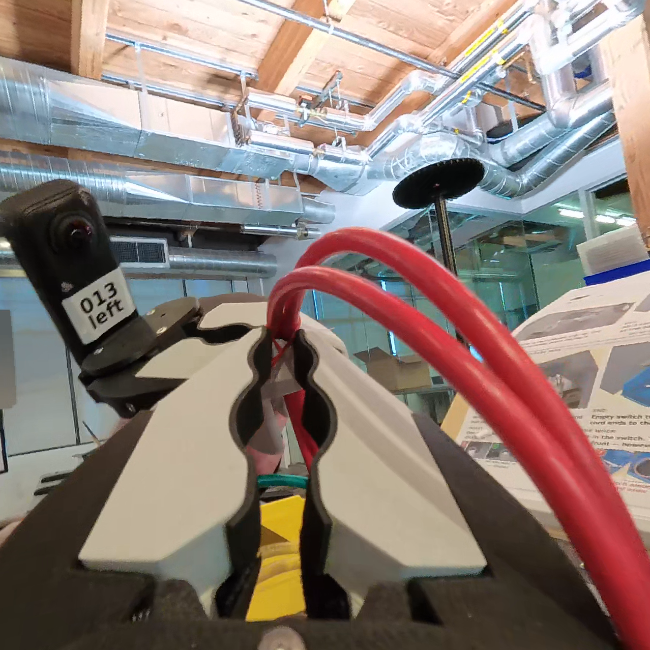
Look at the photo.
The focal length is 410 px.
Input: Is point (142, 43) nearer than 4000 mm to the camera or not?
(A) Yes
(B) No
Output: (A)
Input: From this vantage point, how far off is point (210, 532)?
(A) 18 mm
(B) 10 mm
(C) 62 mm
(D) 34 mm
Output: (C)
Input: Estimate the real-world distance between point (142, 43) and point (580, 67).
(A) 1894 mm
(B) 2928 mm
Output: (B)
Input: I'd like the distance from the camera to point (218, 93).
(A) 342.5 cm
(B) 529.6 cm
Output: (A)
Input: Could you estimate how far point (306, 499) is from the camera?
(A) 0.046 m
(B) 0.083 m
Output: (B)
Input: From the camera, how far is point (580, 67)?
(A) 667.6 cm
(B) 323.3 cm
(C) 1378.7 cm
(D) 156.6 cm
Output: (B)
